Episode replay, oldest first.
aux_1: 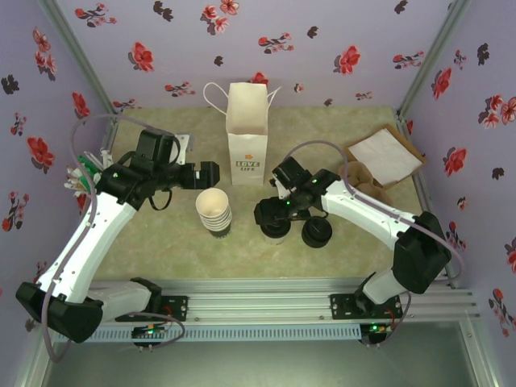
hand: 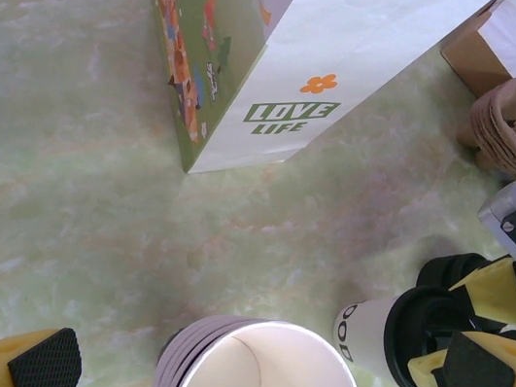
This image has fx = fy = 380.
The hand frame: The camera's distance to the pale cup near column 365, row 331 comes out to 12.9 in.
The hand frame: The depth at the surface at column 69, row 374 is 3.5 in.
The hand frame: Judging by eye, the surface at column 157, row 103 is 15.3 in from the camera.
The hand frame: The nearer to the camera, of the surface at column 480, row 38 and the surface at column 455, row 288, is the surface at column 455, row 288.
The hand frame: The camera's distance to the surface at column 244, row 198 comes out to 15.5 in.
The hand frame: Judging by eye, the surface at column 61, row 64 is 14.4 in from the camera.
